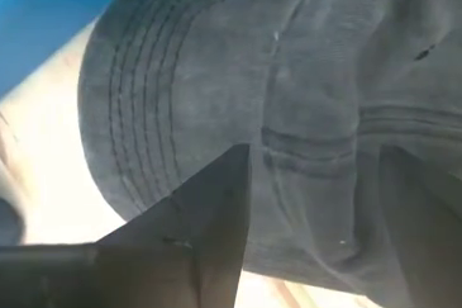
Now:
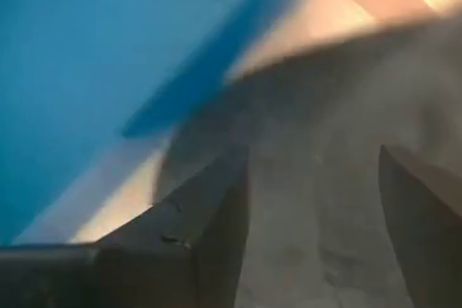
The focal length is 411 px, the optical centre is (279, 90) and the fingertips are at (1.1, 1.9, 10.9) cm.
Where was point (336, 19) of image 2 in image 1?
out of view
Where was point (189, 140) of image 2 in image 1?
[130, 5]
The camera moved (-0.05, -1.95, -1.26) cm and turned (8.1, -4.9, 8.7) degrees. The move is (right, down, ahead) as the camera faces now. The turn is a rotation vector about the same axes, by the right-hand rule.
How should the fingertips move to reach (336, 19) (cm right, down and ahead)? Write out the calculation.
Match in image 1: out of view, so can't triangulate
Depth by eye ~ 19.0 cm
Right of the camera = (x - centre x) * depth / focal length = (336 - 279) * 19.0 / 411 = 2.6 cm
Down from the camera = (y - centre y) * depth / focal length = (19 - 90) * 19.0 / 411 = -3.3 cm
Offset = (right, down, depth) - fingertips = (2.6, -3.3, 19.0) - (1.1, 1.9, 10.9) = (1.5, -5.2, 8.1) cm
Is that point where the fingertips would close? no
